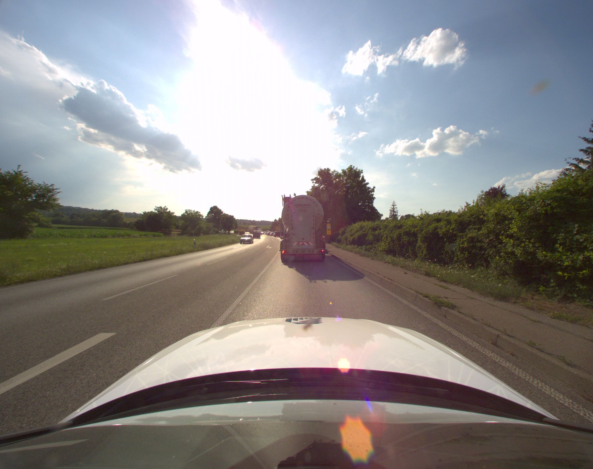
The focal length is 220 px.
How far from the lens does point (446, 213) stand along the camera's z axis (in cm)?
985

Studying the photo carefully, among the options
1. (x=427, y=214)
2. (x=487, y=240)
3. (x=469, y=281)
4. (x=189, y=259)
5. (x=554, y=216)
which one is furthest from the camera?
(x=189, y=259)

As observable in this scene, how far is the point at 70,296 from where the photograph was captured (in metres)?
5.46

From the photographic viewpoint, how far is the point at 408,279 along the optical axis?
6.59m

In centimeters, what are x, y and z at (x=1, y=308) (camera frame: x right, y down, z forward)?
(-624, 154, 462)

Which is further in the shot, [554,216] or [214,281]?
[214,281]

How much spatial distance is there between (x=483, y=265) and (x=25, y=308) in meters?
11.4

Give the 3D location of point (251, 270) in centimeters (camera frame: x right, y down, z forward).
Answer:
(-210, 158, 945)

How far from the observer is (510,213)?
5.33 m

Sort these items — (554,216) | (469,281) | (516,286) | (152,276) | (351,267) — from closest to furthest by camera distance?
1. (554,216)
2. (516,286)
3. (469,281)
4. (152,276)
5. (351,267)

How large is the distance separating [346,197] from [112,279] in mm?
32797

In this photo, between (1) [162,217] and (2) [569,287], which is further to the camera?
(1) [162,217]

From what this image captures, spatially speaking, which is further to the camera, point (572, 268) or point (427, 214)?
point (427, 214)

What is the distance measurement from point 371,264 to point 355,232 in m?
10.6

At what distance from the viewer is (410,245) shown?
35.6 ft

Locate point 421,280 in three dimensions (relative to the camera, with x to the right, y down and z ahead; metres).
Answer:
(3.54, 1.37, 6.49)

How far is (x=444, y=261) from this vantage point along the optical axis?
333 inches

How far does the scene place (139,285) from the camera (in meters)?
6.66

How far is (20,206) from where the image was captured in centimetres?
3054

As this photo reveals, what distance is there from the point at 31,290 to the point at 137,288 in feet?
9.60

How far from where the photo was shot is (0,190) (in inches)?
1041

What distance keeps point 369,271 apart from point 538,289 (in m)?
4.28

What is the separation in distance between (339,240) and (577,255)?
23079mm
